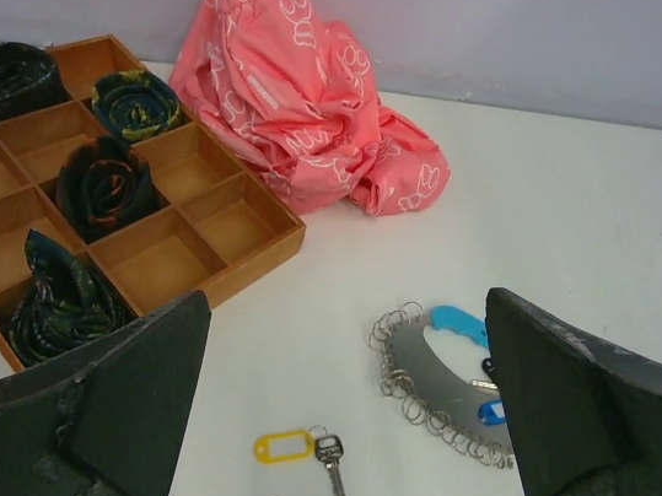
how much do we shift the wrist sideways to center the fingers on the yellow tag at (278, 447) left by 5.8 centimetres
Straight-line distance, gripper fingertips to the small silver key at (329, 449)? 29.3 centimetres
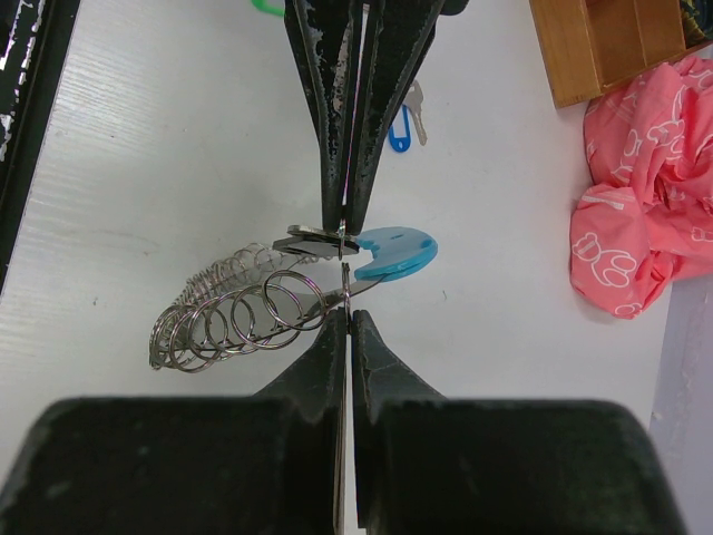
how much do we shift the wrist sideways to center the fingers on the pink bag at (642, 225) right by 28.4 centimetres
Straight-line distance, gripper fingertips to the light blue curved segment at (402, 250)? 4.0 centimetres
